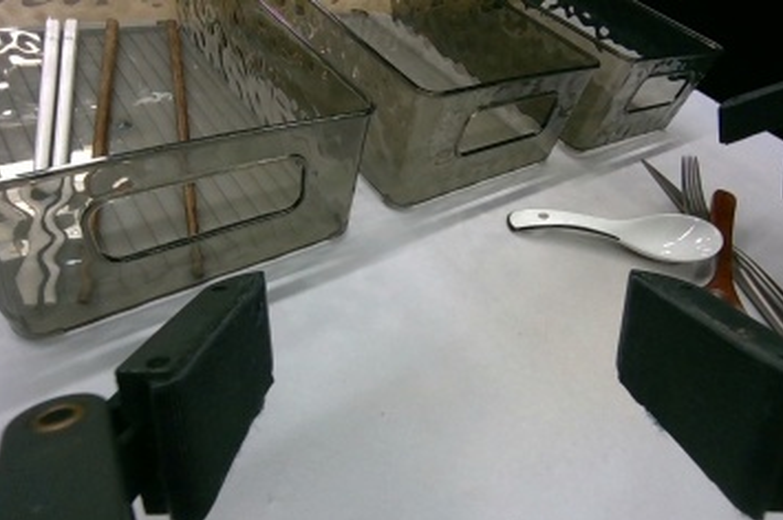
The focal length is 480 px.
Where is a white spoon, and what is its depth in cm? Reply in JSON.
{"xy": [636, 232], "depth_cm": 30.3}
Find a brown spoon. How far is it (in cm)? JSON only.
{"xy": [724, 225], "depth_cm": 32.6}
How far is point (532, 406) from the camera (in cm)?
21.5
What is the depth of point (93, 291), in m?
0.181
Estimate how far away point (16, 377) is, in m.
0.173
